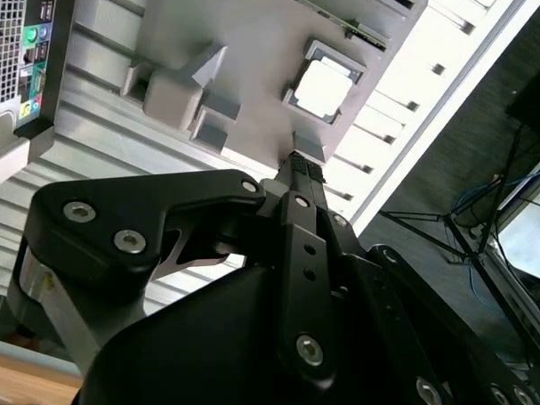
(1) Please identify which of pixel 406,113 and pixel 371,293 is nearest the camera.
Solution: Pixel 371,293.
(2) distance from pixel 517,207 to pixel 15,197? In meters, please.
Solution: 1.417m.
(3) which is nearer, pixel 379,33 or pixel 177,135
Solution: Pixel 379,33.
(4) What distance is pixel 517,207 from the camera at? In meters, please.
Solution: 1.218m.
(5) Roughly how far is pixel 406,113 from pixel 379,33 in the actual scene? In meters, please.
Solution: 0.085m.
